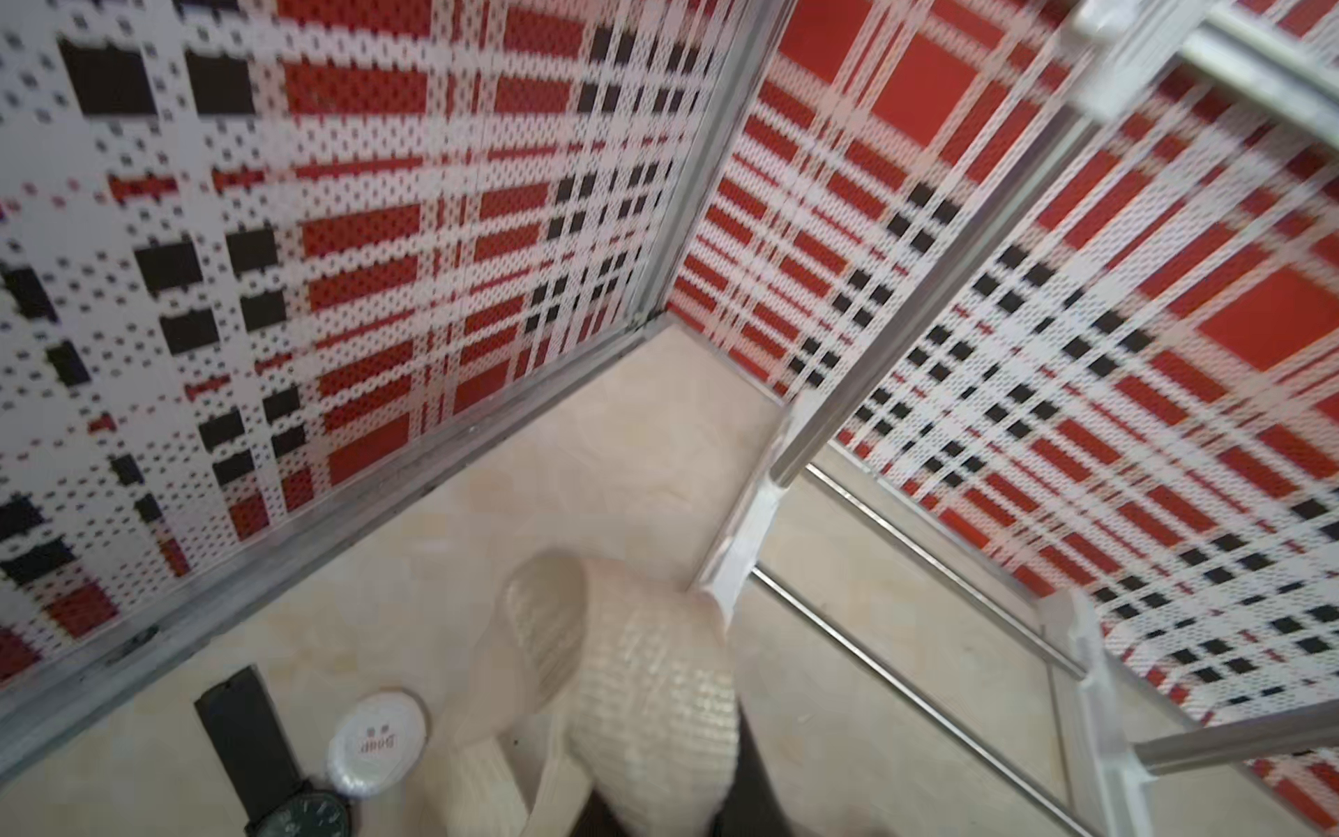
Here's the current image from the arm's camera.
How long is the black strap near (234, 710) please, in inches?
Approximately 2.6 inches.
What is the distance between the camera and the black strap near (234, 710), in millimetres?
Around 242 millimetres.
